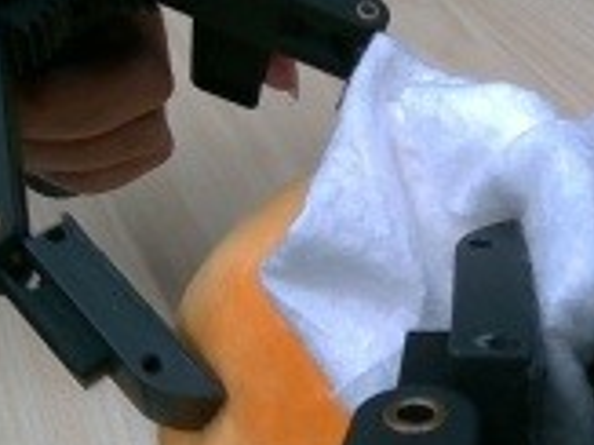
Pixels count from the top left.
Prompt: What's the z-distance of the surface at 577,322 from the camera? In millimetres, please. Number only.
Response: 83

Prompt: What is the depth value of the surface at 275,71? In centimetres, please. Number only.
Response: 20.1

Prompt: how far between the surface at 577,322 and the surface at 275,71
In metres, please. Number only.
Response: 0.131

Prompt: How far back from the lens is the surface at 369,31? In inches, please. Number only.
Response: 6.7

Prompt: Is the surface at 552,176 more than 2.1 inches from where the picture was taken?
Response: yep

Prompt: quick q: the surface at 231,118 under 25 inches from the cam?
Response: yep

